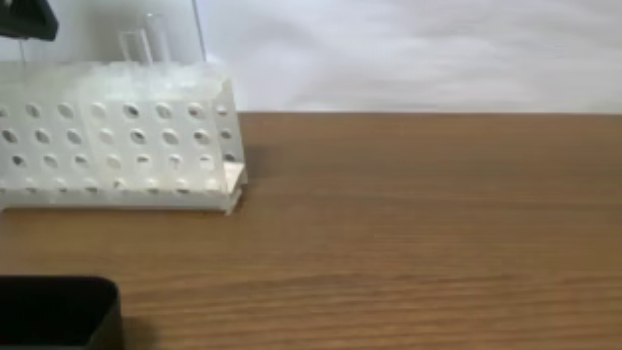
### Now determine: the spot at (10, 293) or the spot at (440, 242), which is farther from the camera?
The spot at (440, 242).

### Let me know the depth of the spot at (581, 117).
About 23 in.

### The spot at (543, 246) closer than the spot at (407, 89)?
Yep.

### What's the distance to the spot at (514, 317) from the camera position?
About 14 in.

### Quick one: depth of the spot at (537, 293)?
About 15 in.

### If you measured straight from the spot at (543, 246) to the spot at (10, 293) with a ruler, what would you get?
About 12 in.

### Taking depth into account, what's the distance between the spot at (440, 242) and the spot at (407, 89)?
About 9 in.

